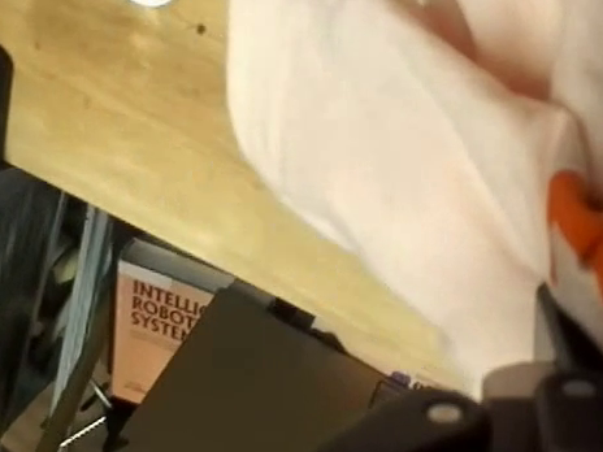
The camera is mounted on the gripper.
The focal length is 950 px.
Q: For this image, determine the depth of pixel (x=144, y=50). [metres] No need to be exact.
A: Approx. 0.51 metres
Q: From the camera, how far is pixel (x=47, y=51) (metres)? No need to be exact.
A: Approx. 0.54 metres
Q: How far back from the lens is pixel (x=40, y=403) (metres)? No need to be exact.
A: Approx. 2.16 metres
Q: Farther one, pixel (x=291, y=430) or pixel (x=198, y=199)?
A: Pixel (x=291, y=430)
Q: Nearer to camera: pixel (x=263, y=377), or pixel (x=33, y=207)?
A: Pixel (x=263, y=377)
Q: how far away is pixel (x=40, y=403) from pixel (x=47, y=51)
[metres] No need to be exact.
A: Approx. 1.74 metres
